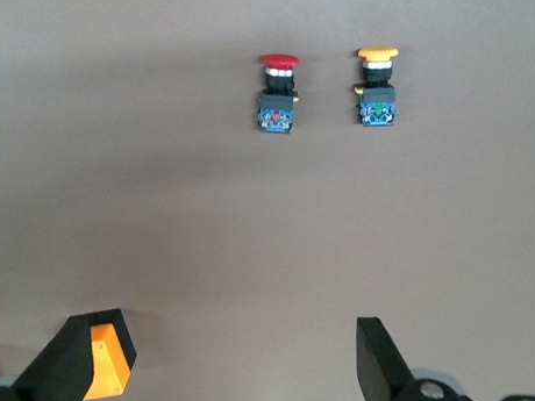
wrist-cam fingertip alignment to the red-capped button at pixel <283, 62>:
42 mm to the right, 126 mm up.
distance from fingertips to the yellow-capped button at pixel <373, 54>:
343 mm.
the red-capped button at pixel <283, 62> distance from viewpoint:
439 mm.
